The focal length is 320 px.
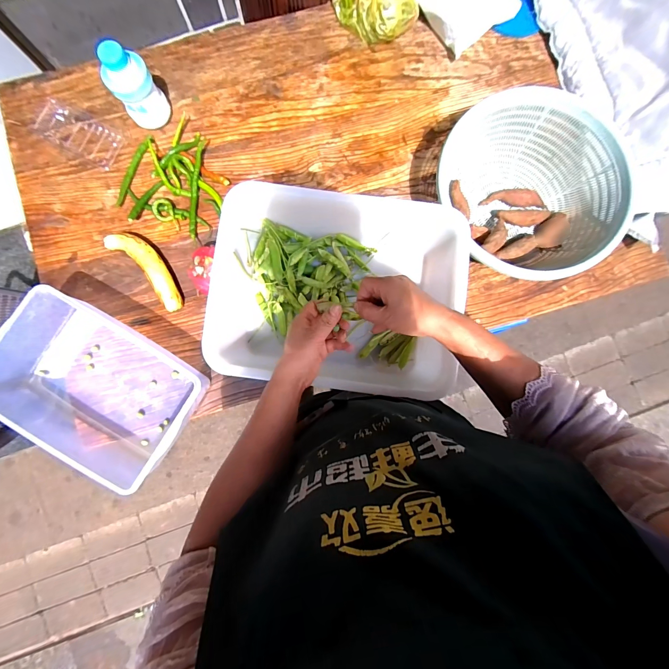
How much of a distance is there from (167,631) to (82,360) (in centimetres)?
52.5

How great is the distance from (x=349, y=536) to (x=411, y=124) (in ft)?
2.42

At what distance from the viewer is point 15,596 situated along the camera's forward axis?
120.0 cm

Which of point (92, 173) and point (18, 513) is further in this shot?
point (18, 513)

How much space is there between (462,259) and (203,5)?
2.560 ft

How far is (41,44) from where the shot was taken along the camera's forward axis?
0.66 metres

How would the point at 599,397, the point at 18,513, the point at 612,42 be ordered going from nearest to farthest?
the point at 599,397, the point at 612,42, the point at 18,513

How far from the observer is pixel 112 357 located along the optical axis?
1.970 ft

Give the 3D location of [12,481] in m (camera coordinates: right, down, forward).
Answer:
(-1.227, 0.558, 1.217)

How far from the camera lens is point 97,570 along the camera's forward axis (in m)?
1.22

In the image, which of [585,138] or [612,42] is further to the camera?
[612,42]

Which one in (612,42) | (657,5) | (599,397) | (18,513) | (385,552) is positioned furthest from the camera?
(18,513)

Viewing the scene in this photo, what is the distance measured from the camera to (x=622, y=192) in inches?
20.99

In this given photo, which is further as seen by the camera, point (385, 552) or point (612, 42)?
point (612, 42)

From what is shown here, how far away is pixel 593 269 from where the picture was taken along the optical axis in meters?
0.64

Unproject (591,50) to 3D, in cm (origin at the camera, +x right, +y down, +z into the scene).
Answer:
(50.5, -55.9, 62.8)

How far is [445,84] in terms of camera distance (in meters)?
0.66

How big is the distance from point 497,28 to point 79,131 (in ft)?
2.88

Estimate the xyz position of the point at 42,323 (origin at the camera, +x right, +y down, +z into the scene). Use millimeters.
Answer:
(-508, -19, 555)

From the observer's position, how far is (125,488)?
0.49 metres

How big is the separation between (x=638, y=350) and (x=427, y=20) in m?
1.65

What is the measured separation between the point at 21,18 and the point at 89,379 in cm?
70.3

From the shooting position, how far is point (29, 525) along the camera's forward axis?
1.21m
